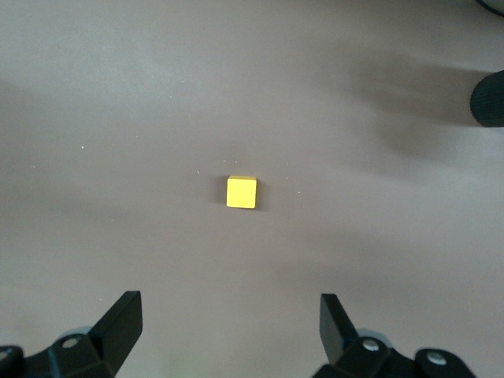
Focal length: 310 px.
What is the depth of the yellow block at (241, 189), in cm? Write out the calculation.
True span ≈ 5.4 cm
Edge pixels: (240, 207), (242, 176)
Apparent span = √((242 − 240)² + (207 − 176)²) = 31 px
Distance from the camera = focal length × true span / apparent span = 310 × 5.4 / 31 = 54.0 cm
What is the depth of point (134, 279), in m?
0.61
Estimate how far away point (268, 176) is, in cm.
57.3
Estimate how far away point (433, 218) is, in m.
0.58
